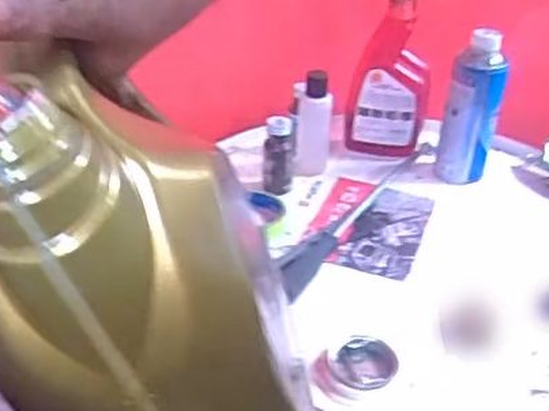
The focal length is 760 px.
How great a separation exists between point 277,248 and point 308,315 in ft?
0.401

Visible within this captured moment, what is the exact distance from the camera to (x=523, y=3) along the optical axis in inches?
52.89

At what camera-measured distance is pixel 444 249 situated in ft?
2.763

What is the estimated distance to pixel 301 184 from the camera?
93.5cm

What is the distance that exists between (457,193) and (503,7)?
1.749 feet

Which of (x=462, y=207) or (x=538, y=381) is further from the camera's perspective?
(x=462, y=207)

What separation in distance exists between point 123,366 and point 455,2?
42.81 inches

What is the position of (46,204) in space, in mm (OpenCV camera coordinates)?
(-78, 0, 266)

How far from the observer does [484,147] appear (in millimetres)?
959

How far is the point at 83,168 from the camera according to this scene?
0.276m

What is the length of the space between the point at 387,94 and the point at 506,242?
24.9 centimetres

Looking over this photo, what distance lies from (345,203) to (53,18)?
0.654m

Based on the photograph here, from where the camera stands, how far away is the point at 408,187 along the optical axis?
3.086 feet

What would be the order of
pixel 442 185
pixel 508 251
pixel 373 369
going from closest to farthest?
pixel 373 369 → pixel 508 251 → pixel 442 185

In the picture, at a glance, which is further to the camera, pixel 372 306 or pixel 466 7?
pixel 466 7

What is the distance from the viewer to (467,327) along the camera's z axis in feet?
2.411

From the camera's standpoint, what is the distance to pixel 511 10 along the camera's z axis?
4.386ft

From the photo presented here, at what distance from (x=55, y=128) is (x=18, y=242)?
1.65 inches

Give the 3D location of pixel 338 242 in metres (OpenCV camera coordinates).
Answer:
(0.069, 0.040, 0.821)

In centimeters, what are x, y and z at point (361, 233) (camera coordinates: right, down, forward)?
(9.7, 3.1, 84.8)

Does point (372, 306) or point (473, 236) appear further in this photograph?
point (473, 236)

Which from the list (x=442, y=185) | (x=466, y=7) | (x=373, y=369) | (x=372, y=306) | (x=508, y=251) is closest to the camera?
(x=373, y=369)

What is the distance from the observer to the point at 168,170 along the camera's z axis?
31.8 centimetres
